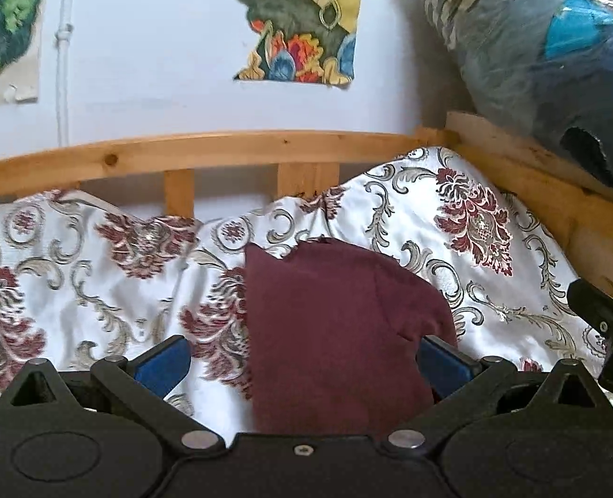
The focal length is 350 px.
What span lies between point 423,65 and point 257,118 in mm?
401

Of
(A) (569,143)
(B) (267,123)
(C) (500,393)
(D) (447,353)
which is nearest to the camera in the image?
(C) (500,393)

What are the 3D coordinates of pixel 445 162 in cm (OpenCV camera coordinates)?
(23.5, -14.6, 55.3)

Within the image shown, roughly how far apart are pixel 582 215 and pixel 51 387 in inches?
24.79

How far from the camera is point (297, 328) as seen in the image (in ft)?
1.19

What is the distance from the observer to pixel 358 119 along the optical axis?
2.245 ft

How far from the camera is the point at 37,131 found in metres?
0.44

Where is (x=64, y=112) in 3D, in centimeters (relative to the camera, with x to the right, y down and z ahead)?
(-40.4, -23.0, 45.6)

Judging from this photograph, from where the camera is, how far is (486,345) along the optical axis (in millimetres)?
363

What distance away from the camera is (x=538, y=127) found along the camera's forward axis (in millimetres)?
440

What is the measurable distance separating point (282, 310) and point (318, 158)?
0.33 metres

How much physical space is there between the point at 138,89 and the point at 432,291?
541 millimetres

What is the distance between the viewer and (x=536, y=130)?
17.64 inches

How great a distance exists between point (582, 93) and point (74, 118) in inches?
30.57

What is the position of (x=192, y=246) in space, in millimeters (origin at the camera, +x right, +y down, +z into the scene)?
(-165, -4, 491)

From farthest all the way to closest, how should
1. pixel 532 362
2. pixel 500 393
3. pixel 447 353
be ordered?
pixel 532 362 > pixel 447 353 > pixel 500 393

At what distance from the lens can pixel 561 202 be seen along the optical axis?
468 mm

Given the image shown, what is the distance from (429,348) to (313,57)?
0.62 m

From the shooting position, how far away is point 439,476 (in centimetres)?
4.8

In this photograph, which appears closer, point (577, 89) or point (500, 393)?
point (500, 393)

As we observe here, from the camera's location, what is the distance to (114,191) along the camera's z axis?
0.51m

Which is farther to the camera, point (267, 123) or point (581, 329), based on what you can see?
point (267, 123)

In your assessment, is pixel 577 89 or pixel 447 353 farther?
pixel 577 89
